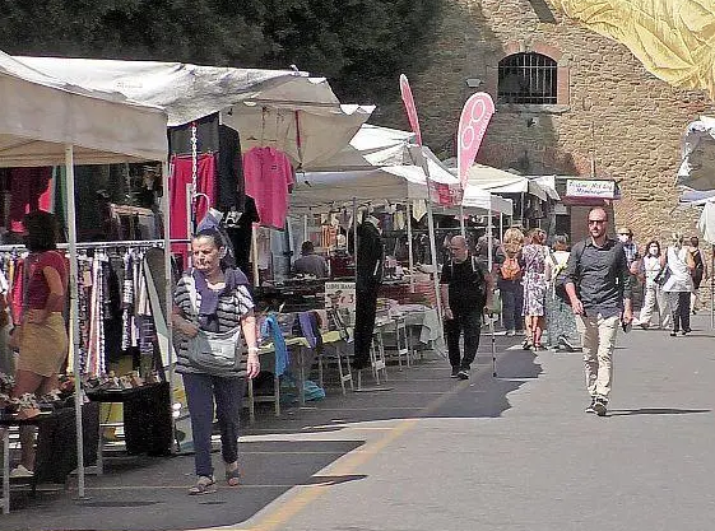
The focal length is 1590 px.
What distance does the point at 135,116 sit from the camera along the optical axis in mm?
11191

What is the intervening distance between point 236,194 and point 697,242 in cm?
2661

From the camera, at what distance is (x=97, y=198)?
14.6m

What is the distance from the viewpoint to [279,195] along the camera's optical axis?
1660 centimetres

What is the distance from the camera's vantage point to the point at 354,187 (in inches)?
857

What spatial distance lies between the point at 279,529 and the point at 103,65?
5004mm

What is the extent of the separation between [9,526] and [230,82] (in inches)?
182

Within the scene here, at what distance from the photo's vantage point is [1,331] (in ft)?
44.7

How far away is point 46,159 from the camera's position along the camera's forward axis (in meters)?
12.5

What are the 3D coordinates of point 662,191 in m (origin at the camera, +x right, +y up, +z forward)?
(8.68, 2.11, 45.21)

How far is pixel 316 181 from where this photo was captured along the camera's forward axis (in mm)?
21542

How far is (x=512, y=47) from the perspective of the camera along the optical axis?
45092 mm

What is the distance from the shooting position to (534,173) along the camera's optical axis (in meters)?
45.0

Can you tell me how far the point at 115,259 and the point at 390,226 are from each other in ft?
81.6

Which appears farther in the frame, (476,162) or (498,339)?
(476,162)

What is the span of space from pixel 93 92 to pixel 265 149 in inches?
237

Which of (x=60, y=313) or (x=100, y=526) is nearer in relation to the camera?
(x=100, y=526)

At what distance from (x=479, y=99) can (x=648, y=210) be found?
878 inches

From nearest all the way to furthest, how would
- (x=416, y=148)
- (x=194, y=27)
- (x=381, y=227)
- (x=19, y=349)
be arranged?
(x=19, y=349), (x=416, y=148), (x=194, y=27), (x=381, y=227)

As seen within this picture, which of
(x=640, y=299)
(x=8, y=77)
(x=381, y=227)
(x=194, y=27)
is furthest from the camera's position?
(x=640, y=299)

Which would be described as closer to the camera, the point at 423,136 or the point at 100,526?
the point at 100,526

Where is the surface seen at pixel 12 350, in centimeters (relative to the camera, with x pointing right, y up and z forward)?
(-287, -71, 1338)

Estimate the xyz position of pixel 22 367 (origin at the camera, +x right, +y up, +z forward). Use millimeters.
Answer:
(-2386, -727, 11438)
